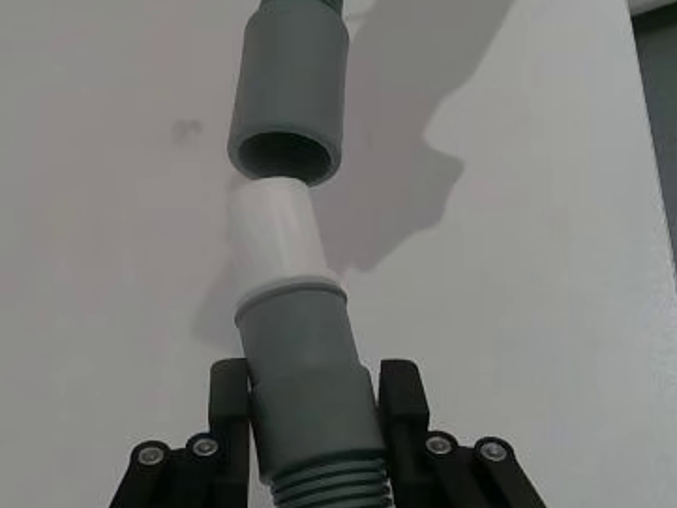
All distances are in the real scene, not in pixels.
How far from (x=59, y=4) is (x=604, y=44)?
0.355 m

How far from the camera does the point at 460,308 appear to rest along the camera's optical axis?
11.67 inches

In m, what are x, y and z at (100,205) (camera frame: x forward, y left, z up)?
(0.389, 0.127, 0.026)

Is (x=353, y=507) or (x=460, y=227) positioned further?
(x=460, y=227)

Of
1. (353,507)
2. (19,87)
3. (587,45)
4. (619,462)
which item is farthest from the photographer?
(19,87)

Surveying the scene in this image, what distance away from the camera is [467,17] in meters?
0.369

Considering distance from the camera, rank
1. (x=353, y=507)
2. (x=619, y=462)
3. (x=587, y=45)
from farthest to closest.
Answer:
1. (x=587, y=45)
2. (x=619, y=462)
3. (x=353, y=507)

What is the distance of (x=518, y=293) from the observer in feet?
0.967

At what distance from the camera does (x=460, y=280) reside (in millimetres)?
302

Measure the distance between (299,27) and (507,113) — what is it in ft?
0.559

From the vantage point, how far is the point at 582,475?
0.263 m

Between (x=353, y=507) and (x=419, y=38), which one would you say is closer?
(x=353, y=507)

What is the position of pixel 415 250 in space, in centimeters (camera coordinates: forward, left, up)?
(31.2, -3.2, 0.1)

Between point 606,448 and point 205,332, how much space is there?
6.74 inches

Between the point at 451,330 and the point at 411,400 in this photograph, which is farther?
the point at 451,330

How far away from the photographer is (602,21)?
1.141 feet

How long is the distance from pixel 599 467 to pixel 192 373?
0.547 ft

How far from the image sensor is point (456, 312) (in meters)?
0.296

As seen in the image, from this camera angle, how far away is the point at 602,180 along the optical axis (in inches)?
12.15

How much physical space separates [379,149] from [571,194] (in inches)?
3.36

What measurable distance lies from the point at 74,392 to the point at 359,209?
15.2 cm

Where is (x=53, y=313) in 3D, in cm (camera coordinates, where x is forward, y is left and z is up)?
(35.2, 14.0, -2.9)

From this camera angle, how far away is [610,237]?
298mm
